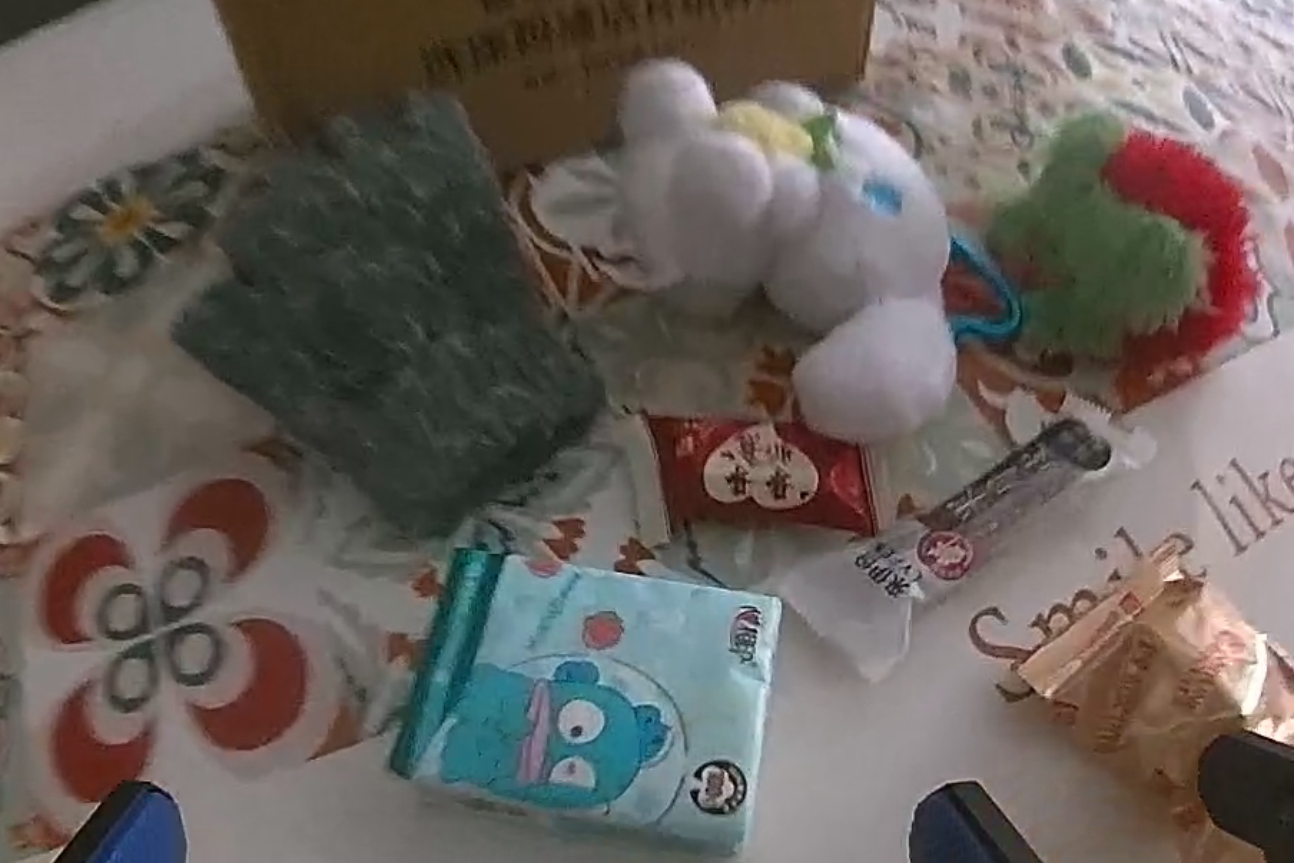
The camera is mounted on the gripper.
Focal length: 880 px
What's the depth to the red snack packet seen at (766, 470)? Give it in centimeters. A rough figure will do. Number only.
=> 20
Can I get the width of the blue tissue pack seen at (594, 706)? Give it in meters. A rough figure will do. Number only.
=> 0.07
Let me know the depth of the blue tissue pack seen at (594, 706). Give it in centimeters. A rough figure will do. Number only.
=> 17
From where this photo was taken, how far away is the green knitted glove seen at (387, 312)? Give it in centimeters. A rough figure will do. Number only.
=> 21
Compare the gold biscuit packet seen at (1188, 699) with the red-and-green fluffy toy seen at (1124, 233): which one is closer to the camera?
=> gold biscuit packet
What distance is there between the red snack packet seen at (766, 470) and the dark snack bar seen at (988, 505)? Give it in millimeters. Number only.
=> 55
